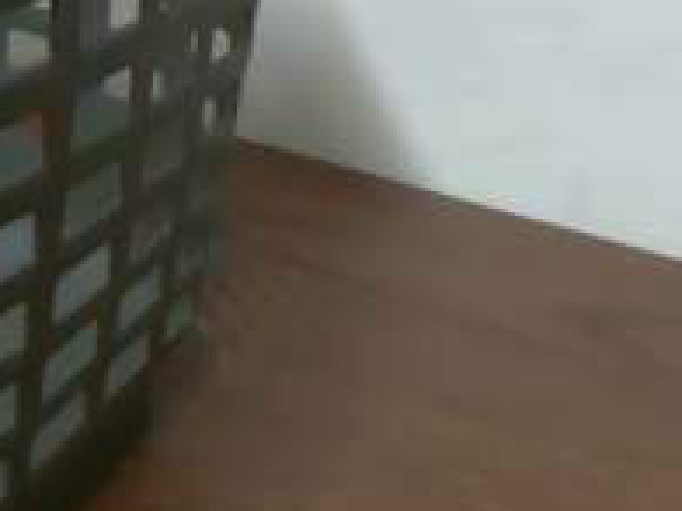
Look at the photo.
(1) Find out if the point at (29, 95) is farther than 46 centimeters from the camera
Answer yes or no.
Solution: No.
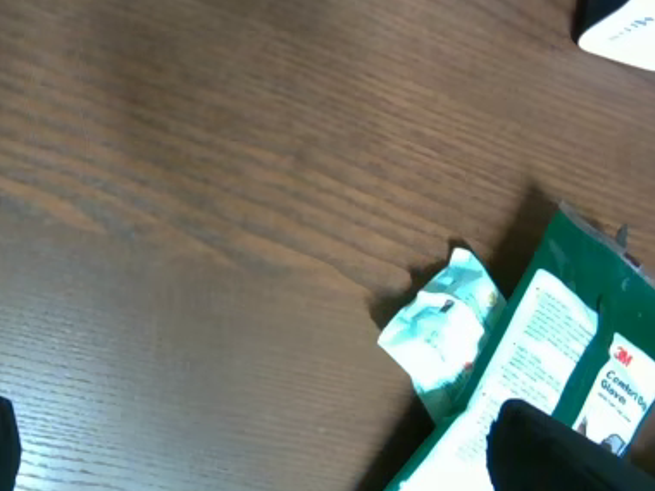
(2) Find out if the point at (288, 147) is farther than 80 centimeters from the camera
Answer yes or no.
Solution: No.
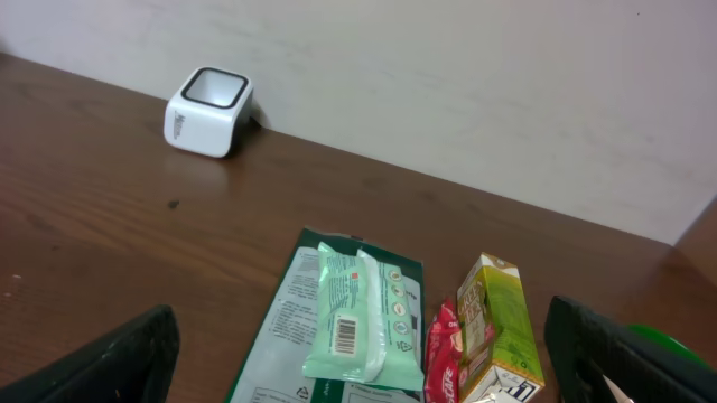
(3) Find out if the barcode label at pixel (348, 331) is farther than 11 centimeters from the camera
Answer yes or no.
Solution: Yes.
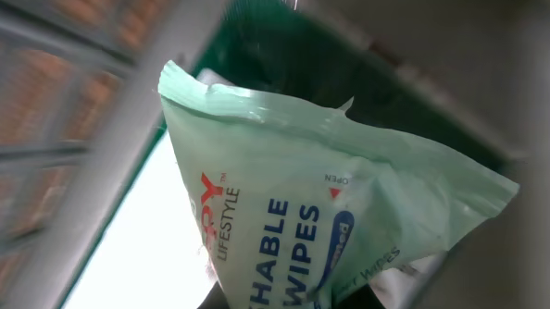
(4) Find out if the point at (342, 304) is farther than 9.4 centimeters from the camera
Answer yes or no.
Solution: No.
